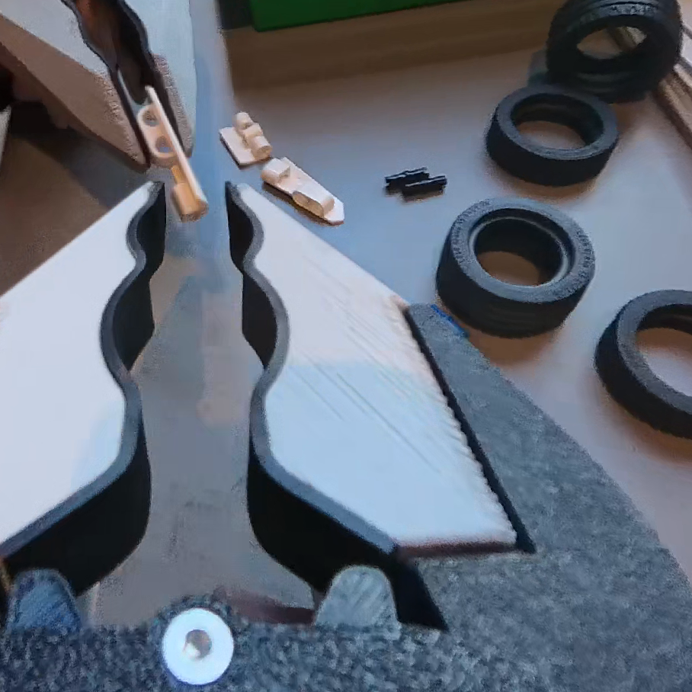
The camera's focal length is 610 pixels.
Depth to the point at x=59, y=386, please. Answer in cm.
Roughly 7.7 cm from the viewpoint.
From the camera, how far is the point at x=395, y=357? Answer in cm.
Roughly 9.3 cm from the viewpoint.
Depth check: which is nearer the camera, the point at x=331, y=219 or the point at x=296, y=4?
Closer: the point at x=331, y=219
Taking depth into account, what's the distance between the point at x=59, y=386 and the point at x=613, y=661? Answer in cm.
6.5 cm or so.
